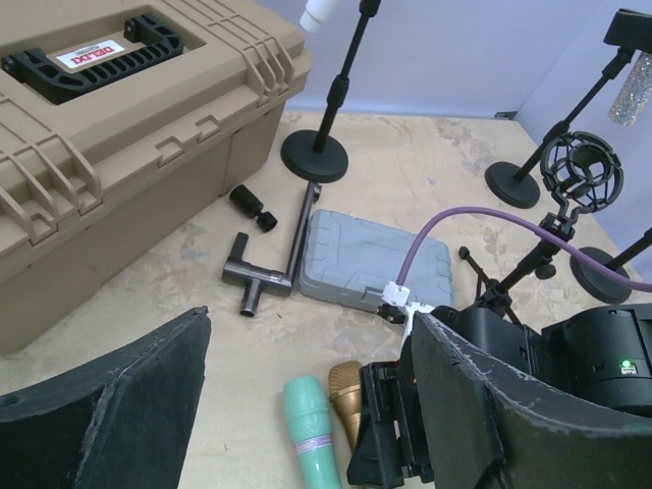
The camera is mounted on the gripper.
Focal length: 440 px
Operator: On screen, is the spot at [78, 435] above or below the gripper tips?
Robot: below
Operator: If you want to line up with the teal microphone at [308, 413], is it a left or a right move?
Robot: left
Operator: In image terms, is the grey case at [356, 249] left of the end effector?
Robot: no
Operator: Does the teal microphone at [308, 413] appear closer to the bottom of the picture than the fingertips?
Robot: yes
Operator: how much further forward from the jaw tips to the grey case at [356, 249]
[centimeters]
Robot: 29 centimeters
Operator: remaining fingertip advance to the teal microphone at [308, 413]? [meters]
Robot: 0.08 meters
